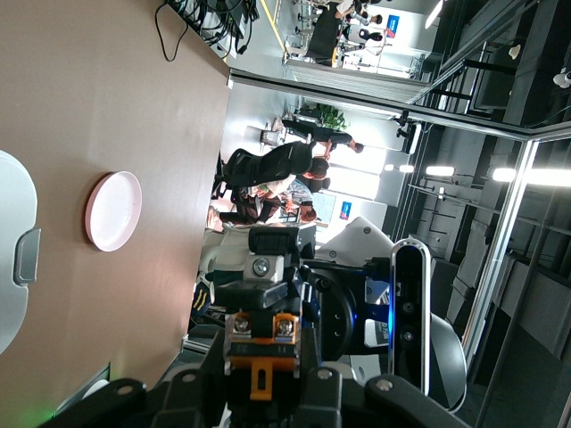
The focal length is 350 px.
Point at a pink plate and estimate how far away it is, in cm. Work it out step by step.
Position in the image: (113, 205)
Endpoints: (103, 249), (123, 171)
Span in the image = √((123 − 103)² + (249 − 171)²) = 81 px
Real span ≈ 18.0 cm
Distance = focal length × real span ÷ span in the image = 350 × 18.0 ÷ 81 = 77.8 cm
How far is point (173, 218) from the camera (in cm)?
113.2
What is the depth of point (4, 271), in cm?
36.0
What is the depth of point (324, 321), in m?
0.244
